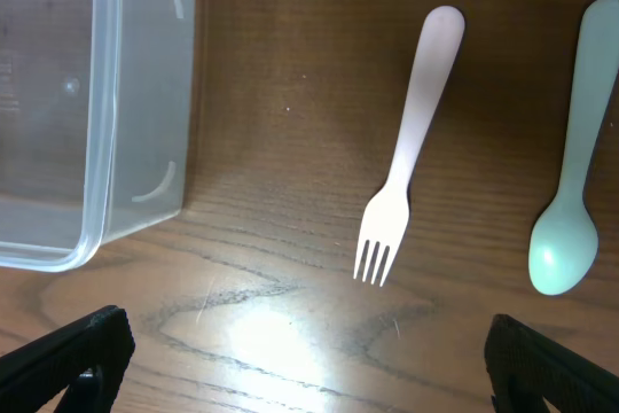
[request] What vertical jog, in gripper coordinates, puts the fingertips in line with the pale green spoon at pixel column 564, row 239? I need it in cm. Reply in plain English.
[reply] The up/down offset of the pale green spoon at pixel column 564, row 239 from the tool axis, in the gripper's frame, is 2.9 centimetres down.
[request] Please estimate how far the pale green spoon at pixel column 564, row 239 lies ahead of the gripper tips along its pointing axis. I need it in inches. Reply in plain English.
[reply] For the fingertips to be even with the pale green spoon at pixel column 564, row 239, the arm must advance 4.1 inches.
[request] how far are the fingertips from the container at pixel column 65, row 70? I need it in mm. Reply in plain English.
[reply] The gap from the gripper tips to the container at pixel column 65, row 70 is around 247 millimetres.
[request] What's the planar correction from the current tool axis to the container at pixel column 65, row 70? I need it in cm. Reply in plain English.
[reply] To center the container at pixel column 65, row 70 on the tool axis, the gripper moves 15.7 centimetres to the left and 5.1 centimetres up.
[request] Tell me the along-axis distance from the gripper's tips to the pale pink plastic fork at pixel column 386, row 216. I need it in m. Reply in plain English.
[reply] The remaining forward travel before the fingers are even with the pale pink plastic fork at pixel column 386, row 216 is 0.126 metres.
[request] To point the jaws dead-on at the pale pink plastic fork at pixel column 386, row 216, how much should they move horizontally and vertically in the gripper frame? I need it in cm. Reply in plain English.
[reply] The alignment correction needed for the pale pink plastic fork at pixel column 386, row 216 in the gripper's frame is 4.9 centimetres to the right and 2.6 centimetres down.
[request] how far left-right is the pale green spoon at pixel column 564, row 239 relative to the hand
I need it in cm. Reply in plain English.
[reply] Laterally, the pale green spoon at pixel column 564, row 239 lies away from the gripper tips by 14.2 centimetres to the right.
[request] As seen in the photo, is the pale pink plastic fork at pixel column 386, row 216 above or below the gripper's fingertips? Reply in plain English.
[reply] In the photo, the pale pink plastic fork at pixel column 386, row 216 is above the gripper's fingertips.
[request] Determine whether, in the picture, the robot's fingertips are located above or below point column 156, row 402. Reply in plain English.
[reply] The robot's fingertips appear above point column 156, row 402 in the picture.
